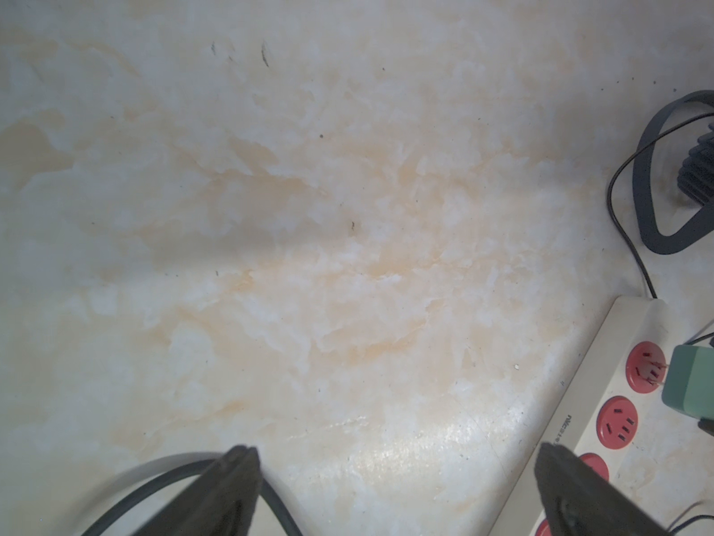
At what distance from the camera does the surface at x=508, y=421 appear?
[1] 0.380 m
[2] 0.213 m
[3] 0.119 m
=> 2
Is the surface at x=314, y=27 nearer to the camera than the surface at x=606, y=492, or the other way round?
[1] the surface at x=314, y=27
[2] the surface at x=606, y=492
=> 2
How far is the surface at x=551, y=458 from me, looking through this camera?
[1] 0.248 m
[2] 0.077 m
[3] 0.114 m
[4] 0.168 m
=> 2
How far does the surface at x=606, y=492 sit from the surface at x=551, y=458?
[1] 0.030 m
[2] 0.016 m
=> 2
